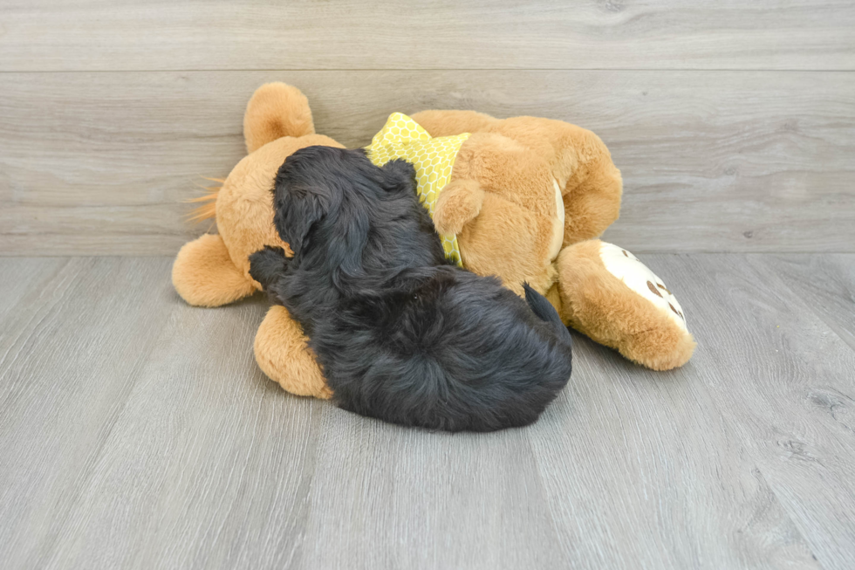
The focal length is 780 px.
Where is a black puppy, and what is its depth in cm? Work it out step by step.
Location: (404, 304)
Endpoints: (276, 186), (535, 419)
Apparent size = √((535 - 276)² + (419 - 186)²) = 348 px
Physical size ≈ 28.9 cm
Depth = focal length × physical size / apparent size = 780 × 28.9 / 348 = 64.8 cm
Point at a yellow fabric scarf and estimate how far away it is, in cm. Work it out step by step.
Location: (423, 161)
Endpoints: (393, 113), (461, 264)
Apparent size = √((461 - 393)² + (264 - 113)²) = 166 px
Physical size ≈ 15.5 cm
Depth = focal length × physical size / apparent size = 780 × 15.5 / 166 = 72.8 cm
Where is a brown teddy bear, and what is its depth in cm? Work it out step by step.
Location: (480, 206)
Endpoints: (201, 209), (665, 286)
Apparent size = √((665 - 201)² + (286 - 209)²) = 470 px
Physical size ≈ 43.8 cm
Depth = focal length × physical size / apparent size = 780 × 43.8 / 470 = 72.7 cm
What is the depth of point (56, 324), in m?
0.79
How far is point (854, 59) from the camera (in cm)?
83.4
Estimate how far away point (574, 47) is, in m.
0.81
